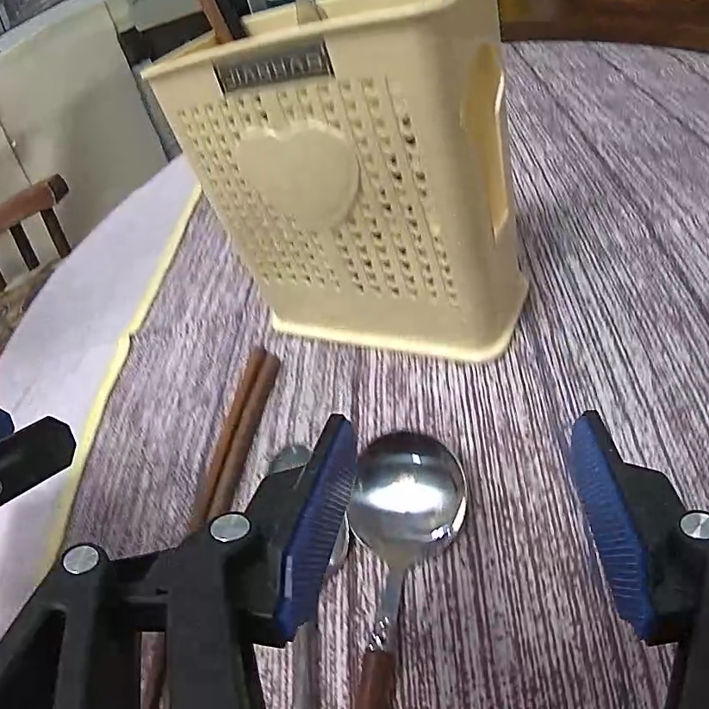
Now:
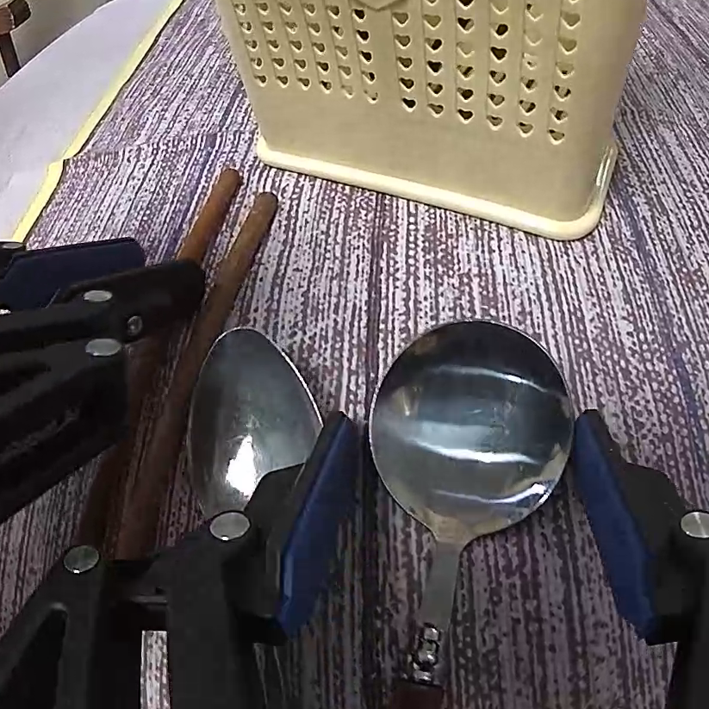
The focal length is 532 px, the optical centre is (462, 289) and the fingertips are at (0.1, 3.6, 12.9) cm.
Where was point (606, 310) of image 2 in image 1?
[509, 409]
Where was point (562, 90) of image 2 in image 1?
[445, 269]
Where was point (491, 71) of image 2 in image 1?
[401, 262]
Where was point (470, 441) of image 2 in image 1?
[404, 501]
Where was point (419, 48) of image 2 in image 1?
[355, 253]
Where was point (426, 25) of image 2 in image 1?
[354, 239]
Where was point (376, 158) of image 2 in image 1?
[350, 323]
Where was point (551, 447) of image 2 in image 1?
[453, 499]
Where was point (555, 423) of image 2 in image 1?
[456, 488]
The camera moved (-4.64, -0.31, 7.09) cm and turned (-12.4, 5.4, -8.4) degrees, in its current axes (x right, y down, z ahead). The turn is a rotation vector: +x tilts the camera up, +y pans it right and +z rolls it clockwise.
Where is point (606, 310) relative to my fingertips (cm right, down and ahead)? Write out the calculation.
Same point in image 1: (509, 409)
Lens distortion: small
With the camera's turn undone = (509, 409) rotated by (12.4, -5.4, 8.4) degrees = (449, 294)
Disparity in x = 449 - 606 = -157 px
Pixels from centre = 449 - 462 = -13 px
Depth = (focal length * move right - pixels from centre * move ahead) / disparity = (532 * (-4.64) - (-13) * 7.09) / (-157) = (-2468.48 - (-92.17)) / (-157) = -2376.31 / (-157) = 15.1 cm
Right of the camera = (x - centre x) * depth / focal length = (606 - 462) * 15.1 / 532 = 4.1 cm
Down from the camera = (y - centre y) * depth / focal length = (310 - 289) * 15.1 / 532 = 0.6 cm
Offset = (right, down, depth) - fingertips = (4.1, 0.6, 15.1) - (0.1, 3.6, 12.9) = (4.0, -3.0, 2.2) cm
Between the fingers? no
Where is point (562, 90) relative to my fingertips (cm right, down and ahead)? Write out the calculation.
Same point in image 1: (445, 269)
Lens distortion: small
With the camera's turn undone = (445, 269) rotated by (12.4, -5.4, 8.4) degrees = (405, 144)
Disparity in x = 405 - 562 = -157 px
Pixels from centre = 405 - 462 = -57 px
Depth = (focal length * move right - pixels from centre * move ahead) / disparity = (532 * (-4.64) - (-57) * 7.09) / (-157) = (-2468.48 - (-404.13)) / (-157) = -2064.35 / (-157) = 13.1 cm
Right of the camera ~ 2.6 cm
Down from the camera ~ -5.2 cm
Offset = (right, down, depth) - fingertips = (2.6, -5.2, 13.1) - (0.1, 3.6, 12.9) = (2.5, -8.8, 0.2) cm
Between the fingers? no
